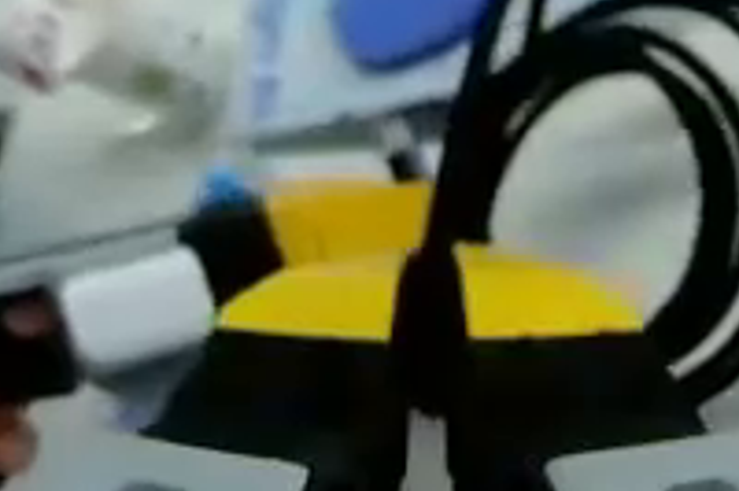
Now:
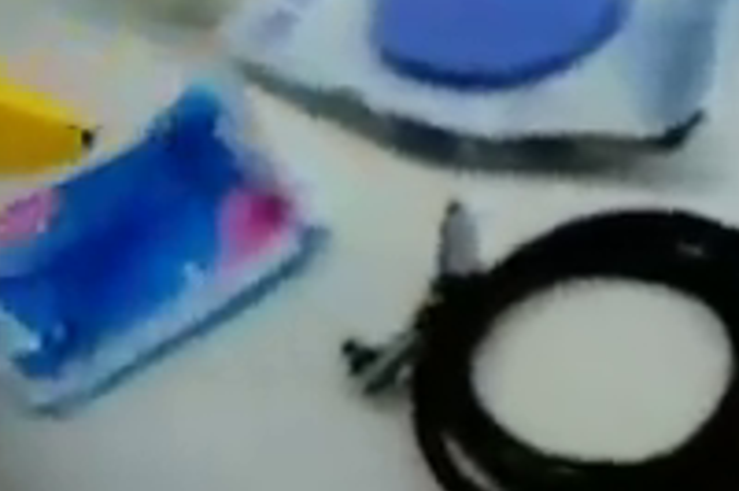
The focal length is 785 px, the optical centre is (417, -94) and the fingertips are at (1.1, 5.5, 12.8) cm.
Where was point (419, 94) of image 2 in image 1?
[403, 80]
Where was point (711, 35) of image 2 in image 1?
out of view
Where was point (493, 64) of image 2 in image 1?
[451, 20]
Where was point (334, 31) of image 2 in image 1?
[312, 69]
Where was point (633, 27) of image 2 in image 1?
out of view
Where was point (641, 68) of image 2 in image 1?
out of view
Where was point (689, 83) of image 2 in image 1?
out of view
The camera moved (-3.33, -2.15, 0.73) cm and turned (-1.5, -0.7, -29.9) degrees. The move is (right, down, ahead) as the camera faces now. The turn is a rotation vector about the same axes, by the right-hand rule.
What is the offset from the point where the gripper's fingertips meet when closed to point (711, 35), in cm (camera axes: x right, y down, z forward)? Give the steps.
In image 1: out of view, so can't triangulate
Depth ≈ 23.9 cm
Right of the camera ≈ 9.5 cm
Down from the camera ≈ 4.2 cm
From the fingertips = (right, down, depth) - fingertips = (9.5, 4.2, 23.9) - (1.1, 5.5, 12.8) = (8.4, -1.3, 11.1) cm
Would closing now pinch that exact spot? no
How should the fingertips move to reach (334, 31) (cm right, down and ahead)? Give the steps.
In image 1: (312, 69)
Lens distortion: small
Corrected for the turn = (312, 69) rotated by (1.5, 0.7, 29.9) degrees = (260, -23)
Parallax in x = 260 - 334 = -74 px
Pixels from centre = 260 - 417 = -157 px
Depth = (focal length * move right - pixels from centre * move ahead) / parallax = (785 * (-3.33) - (-157) * 0.73) / (-74) = (-2614.05 - (-114.61)) / (-74) = -2499.44 / (-74) = 33.8 cm
Right of the camera = (x - centre x) * depth / focal length = (334 - 417) * 33.8 / 785 = -3.6 cm
Down from the camera = (y - centre y) * depth / focal length = (31 - (-94)) * 33.8 / 785 = 5.4 cm
From the fingertips = (right, down, depth) - fingertips = (-3.6, 5.4, 33.8) - (1.1, 5.5, 12.8) = (-4.7, -0.1, 21.0) cm
Would closing now pinch that exact spot? no
